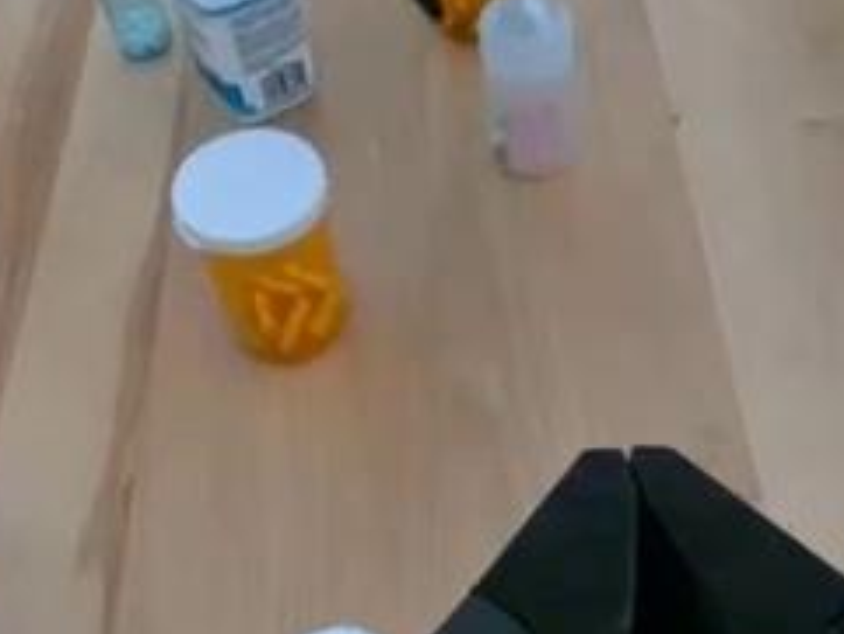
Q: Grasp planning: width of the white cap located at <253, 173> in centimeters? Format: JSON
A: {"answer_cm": 4.4}
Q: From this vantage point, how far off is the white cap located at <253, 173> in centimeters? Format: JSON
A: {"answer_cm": 33.4}
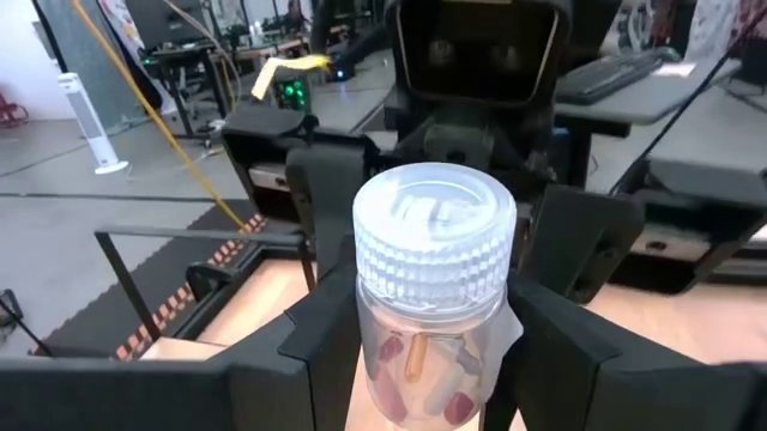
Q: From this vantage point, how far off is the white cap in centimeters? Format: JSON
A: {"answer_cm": 7.6}
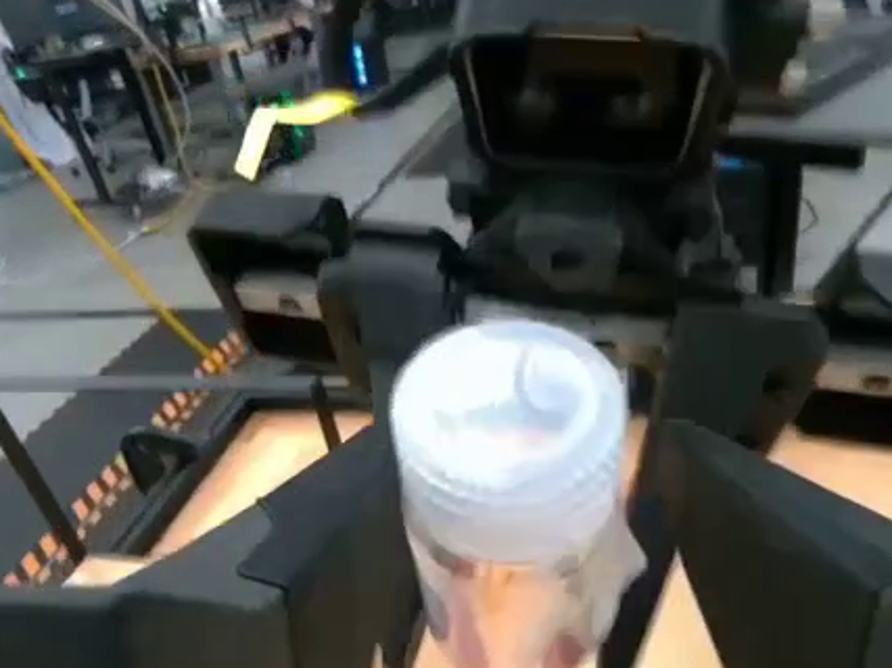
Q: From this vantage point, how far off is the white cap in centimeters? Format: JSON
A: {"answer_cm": 8.9}
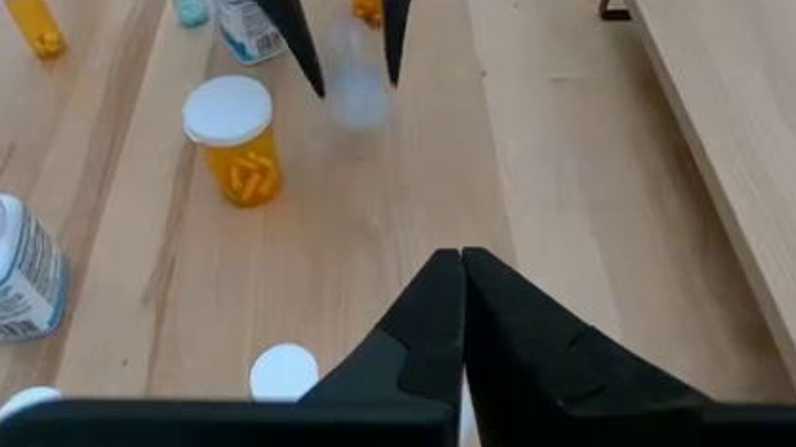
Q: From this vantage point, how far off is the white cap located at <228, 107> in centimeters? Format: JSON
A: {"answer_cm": 32.0}
